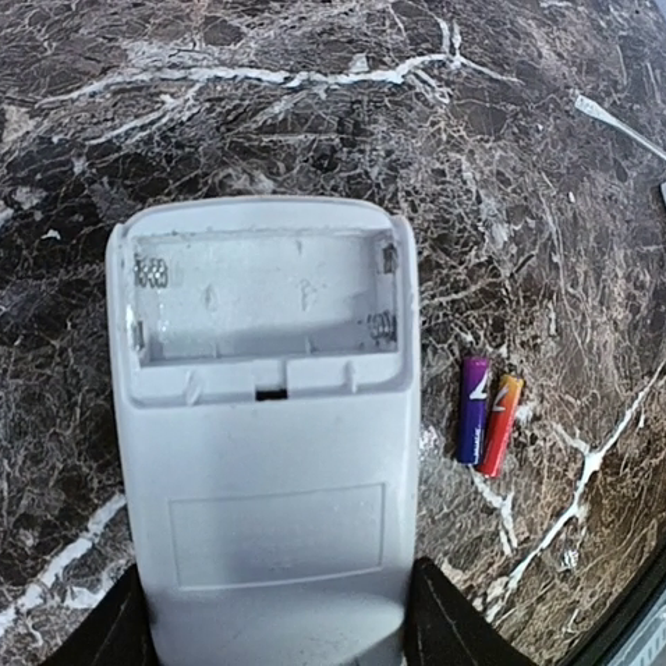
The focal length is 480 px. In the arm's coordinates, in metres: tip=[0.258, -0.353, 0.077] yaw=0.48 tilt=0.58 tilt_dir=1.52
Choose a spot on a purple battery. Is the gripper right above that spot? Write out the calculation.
Purple battery: pixel (475, 367)
Going straight down, the gripper lands at: (282, 586)
Gap right in the picture: about 0.099 m
Gap up in the picture: about 0.045 m
Picture right, in the arm's axes = (cos(yaw), sin(yaw)) = (cos(0.48), sin(0.48)) = (0.887, 0.462)
Picture up, in the arm's axes = (-sin(yaw), cos(yaw)) = (-0.462, 0.887)
Move = gap right * picture right + gap up * picture up = 0.099 * (0.887, 0.462) + 0.045 * (-0.462, 0.887) = (0.067, 0.086) m
New position = tip + move = (0.258, -0.353) + (0.067, 0.086) = (0.325, -0.267) m
Distance to move = sqrt(0.067^2 + 0.086^2) = 0.109 m
Lined up (within 0.02 m)? 0.109 >= 0.02, so no
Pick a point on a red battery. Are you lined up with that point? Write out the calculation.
Red battery: pixel (500, 422)
Going straight down, the gripper lands at: (282, 586)
Gap right in the picture: about 0.113 m
Gap up in the picture: about 0.021 m
Picture right, in the arm's axes = (cos(yaw), sin(yaw)) = (cos(0.48), sin(0.48)) = (0.887, 0.462)
Picture up, in the arm's axes = (-sin(yaw), cos(yaw)) = (-0.462, 0.887)
Move = gap right * picture right + gap up * picture up = 0.113 * (0.887, 0.462) + 0.021 * (-0.462, 0.887) = (0.091, 0.071) m
New position = tip + move = (0.258, -0.353) + (0.091, 0.071) = (0.349, -0.282) m
Distance to move = sqrt(0.091^2 + 0.071^2) = 0.115 m
Lined up (within 0.02 m)? 0.115 >= 0.02, so no
